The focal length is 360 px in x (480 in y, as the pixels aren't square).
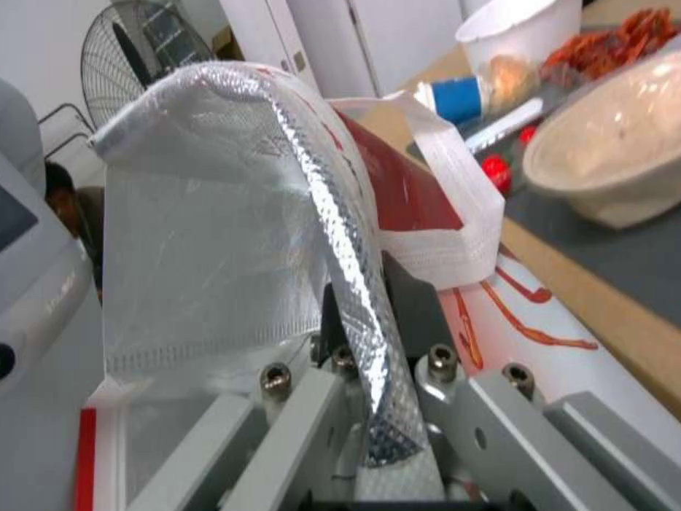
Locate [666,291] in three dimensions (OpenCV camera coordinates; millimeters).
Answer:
(260, 22, 277)

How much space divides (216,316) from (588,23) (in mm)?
824

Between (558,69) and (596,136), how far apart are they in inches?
8.73

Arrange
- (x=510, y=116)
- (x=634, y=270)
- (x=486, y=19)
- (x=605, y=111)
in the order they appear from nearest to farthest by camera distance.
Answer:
(x=634, y=270) < (x=605, y=111) < (x=510, y=116) < (x=486, y=19)

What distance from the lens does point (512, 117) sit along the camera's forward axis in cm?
55.0

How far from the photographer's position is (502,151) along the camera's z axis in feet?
1.691

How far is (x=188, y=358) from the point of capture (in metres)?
0.218

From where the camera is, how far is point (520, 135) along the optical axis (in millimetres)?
517

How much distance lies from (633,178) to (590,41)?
397mm

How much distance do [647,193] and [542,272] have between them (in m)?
0.098

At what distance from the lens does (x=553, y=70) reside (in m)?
0.559

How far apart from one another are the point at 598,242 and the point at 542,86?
310mm

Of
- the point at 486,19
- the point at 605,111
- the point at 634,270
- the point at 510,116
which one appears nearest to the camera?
the point at 634,270

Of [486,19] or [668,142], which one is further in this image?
[486,19]

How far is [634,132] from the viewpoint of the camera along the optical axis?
36.6 centimetres

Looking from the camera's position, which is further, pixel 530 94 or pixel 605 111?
pixel 530 94

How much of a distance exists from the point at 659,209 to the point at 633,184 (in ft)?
0.182

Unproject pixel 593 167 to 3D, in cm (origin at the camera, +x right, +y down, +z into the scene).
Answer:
(27.2, -7.1, 37.6)

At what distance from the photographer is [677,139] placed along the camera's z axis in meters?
0.338

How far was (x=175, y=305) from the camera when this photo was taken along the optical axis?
0.212 metres

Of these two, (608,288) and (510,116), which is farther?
(510,116)

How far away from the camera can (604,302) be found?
11.71 inches

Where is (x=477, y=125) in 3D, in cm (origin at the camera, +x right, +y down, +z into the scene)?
(23.7, -16.9, 60.8)
